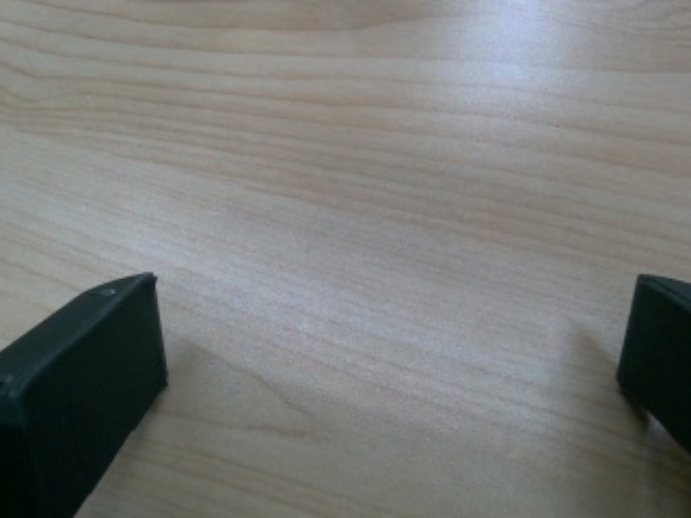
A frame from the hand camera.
How far from pixel (480, 309) is pixel (508, 378) (centimetres)?
1.6 cm.

Which sits in front relative to the camera, pixel (599, 156) or pixel (366, 482)?
a: pixel (366, 482)
b: pixel (599, 156)
a

So how far away from us is pixel (370, 130) in this picture?
a: 12.5 cm
b: 54.8 cm
c: 26.2 cm
a

What's the camera depth reading for pixel (508, 378)?
a: 3.6 cm
b: 9.5 cm
c: 15.5 cm
d: 5.8 cm
b

Tell me the distance from the camera to pixel (480, 309).
a: 17.2 cm
b: 3.6 cm
c: 6.0 cm
d: 10.2 cm
d

